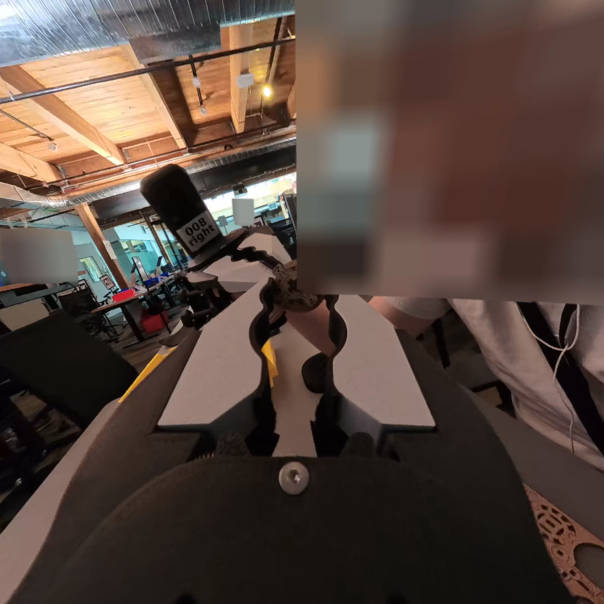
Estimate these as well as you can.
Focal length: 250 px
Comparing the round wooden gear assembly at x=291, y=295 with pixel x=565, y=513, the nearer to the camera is the round wooden gear assembly at x=291, y=295.
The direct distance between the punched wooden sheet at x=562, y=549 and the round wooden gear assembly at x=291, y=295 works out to 301 mm.
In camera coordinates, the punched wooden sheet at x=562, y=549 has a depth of 204 mm.
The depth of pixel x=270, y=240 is 205 mm.
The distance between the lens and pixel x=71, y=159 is 4835 mm.
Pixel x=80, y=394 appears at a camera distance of 803 mm.
